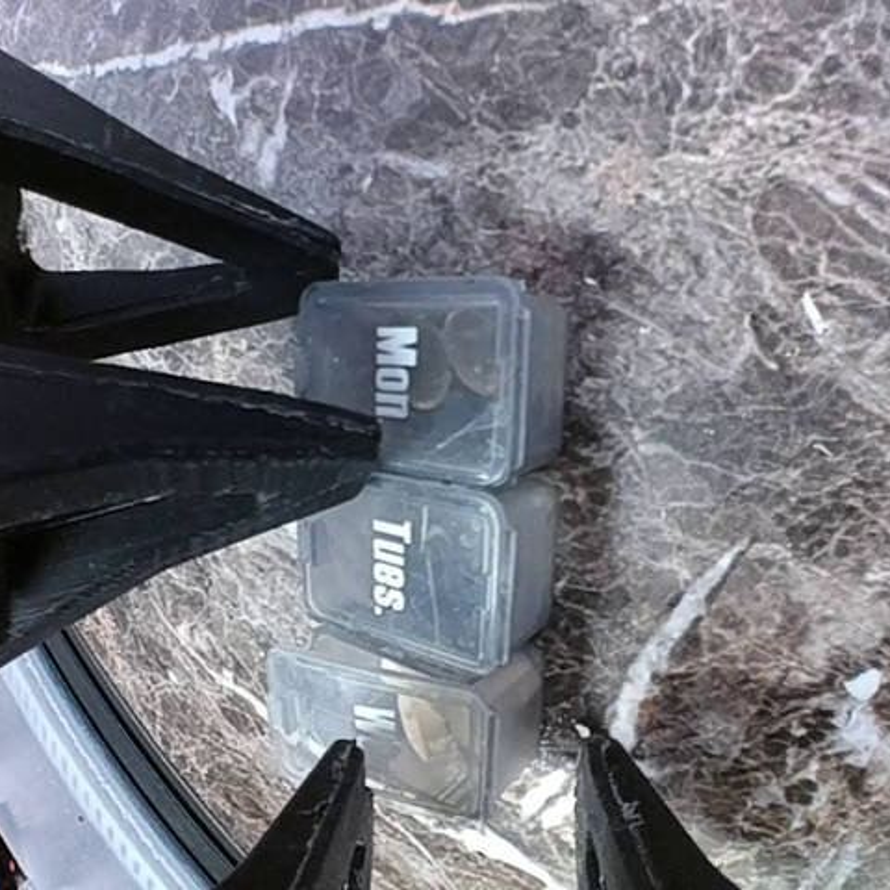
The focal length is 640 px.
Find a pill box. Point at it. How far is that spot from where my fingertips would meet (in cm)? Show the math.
Where the fingertips would meet: at (474, 768), depth ≈ 9.4 cm
Pill box: at (455, 360), depth ≈ 8.3 cm
Forward = object depth − fingertip depth = 8.3 − 9.4 = -1.1 cm
Right of the fingertips ≈ -0.3 cm
Down from the fingertips ≈ -6.3 cm
Total distance = √(forward² + right² + down²) = √((-1.1)² + (-0.3)² + (-6.3)²) = 6.4 cm
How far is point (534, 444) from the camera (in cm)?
8.8
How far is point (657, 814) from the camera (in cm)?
6.8
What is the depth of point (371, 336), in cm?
9.0
